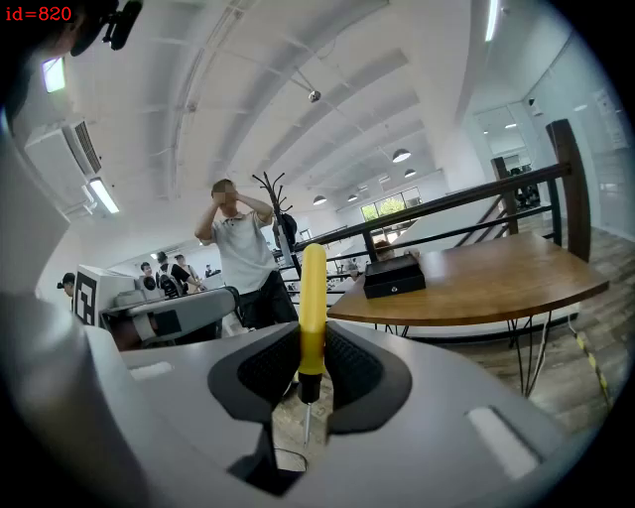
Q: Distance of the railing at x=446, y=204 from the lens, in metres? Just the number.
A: 0.71
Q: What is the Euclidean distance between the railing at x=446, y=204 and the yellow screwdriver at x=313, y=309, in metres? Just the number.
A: 1.04
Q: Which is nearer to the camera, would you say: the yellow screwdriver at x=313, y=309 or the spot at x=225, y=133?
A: yellow screwdriver at x=313, y=309
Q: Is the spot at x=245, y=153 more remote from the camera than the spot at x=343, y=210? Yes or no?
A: no
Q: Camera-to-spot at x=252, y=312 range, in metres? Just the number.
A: 1.00
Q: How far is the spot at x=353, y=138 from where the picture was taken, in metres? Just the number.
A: 3.64
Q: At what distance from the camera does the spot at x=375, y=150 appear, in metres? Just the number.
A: 4.34
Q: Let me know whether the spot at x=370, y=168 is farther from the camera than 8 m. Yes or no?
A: no
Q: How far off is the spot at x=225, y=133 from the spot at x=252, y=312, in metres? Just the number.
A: 3.42
